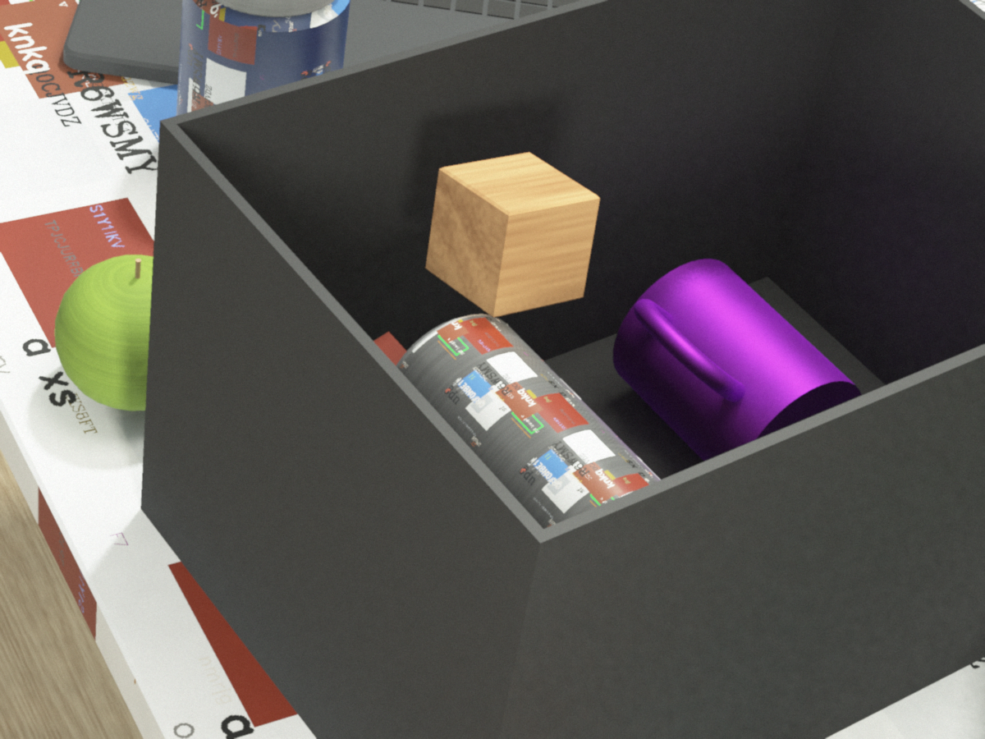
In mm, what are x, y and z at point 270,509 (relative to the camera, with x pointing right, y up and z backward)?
(-91, -57, -977)

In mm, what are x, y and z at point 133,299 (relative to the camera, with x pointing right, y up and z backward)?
(-165, 32, -1100)

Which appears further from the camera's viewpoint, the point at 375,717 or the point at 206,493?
the point at 206,493

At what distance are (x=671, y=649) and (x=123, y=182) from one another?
1.611ft

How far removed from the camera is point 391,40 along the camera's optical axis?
1.379 metres

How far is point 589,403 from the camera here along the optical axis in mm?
1185

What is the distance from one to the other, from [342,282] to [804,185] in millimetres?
282

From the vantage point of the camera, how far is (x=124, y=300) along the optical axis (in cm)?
109.9

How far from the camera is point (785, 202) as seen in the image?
4.078ft

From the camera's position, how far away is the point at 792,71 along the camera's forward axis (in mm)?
1174

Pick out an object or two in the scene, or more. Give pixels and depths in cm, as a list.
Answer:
- block (511, 233): 95.8 cm

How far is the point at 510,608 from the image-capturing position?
0.836 metres

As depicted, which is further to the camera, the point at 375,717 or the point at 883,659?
the point at 883,659

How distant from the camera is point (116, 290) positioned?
1103mm

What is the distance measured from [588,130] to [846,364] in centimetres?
21.5

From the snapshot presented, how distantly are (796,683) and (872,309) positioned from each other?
281 mm

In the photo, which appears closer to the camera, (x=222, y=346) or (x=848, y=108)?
(x=222, y=346)

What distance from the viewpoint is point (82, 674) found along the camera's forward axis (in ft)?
6.928
